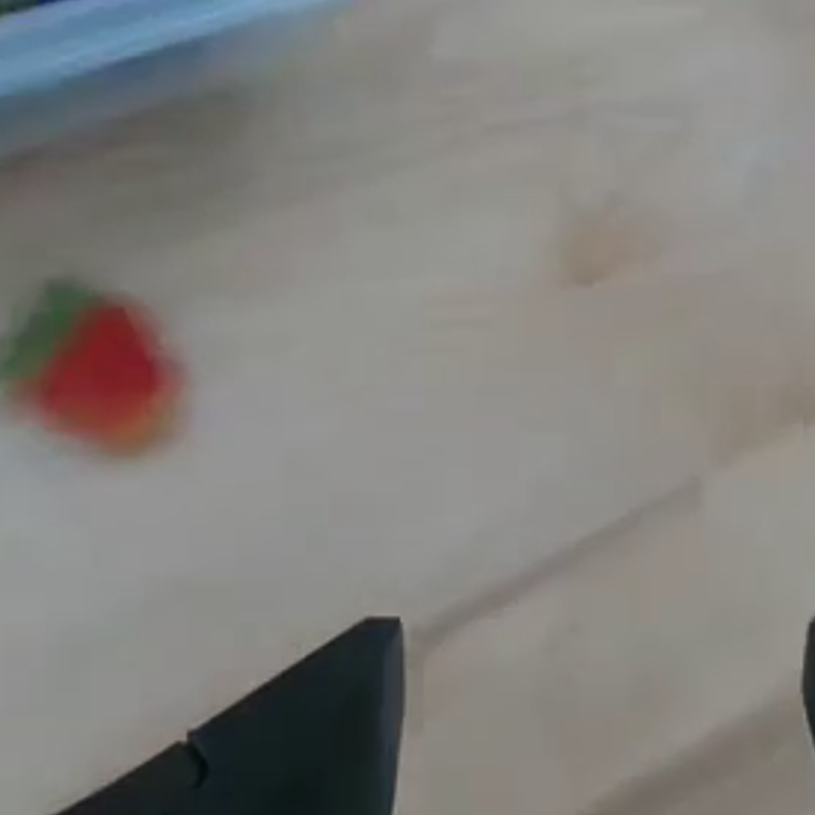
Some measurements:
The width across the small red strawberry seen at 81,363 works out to 32 mm.
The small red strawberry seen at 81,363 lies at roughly 174 mm from the camera.
